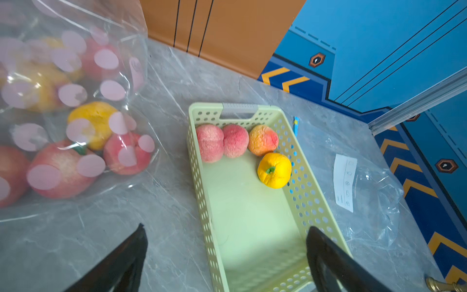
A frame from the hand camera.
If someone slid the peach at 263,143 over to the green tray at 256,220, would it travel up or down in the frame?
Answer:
down
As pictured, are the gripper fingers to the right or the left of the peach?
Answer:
left
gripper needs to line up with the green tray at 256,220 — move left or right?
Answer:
right
